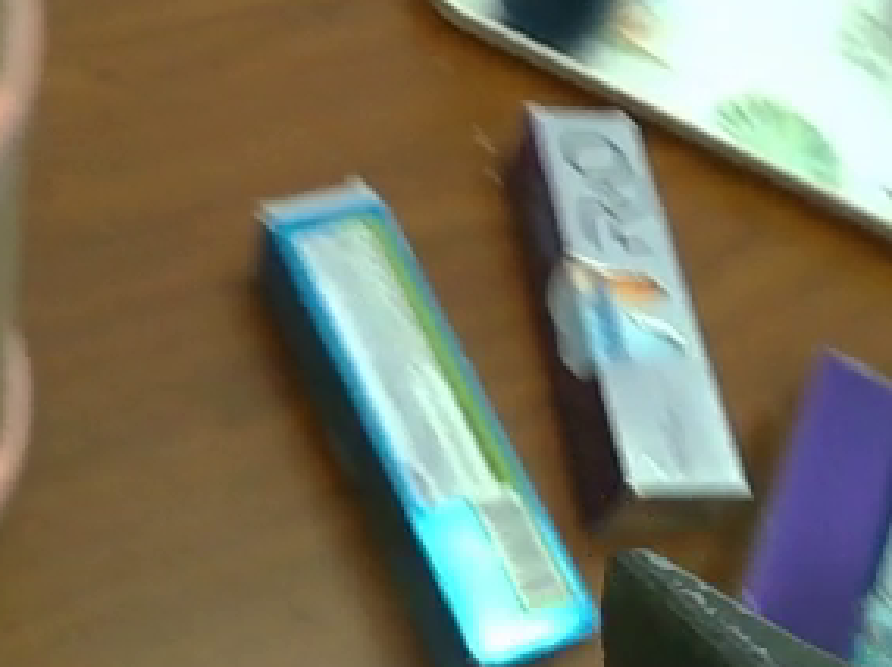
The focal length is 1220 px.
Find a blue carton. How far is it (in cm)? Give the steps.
Location: (474, 552)
Edge pixels: (342, 460), (484, 393)
Apparent size = sqrt((484 - 342)^2 + (460 - 393)^2) = 157 px
Actual size ≈ 5.6 cm
Depth = focal length * actual size / apparent size = 1220 * 5.6 / 157 = 43.5 cm
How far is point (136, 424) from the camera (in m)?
0.45
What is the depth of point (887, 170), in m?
0.61
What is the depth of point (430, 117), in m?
0.57
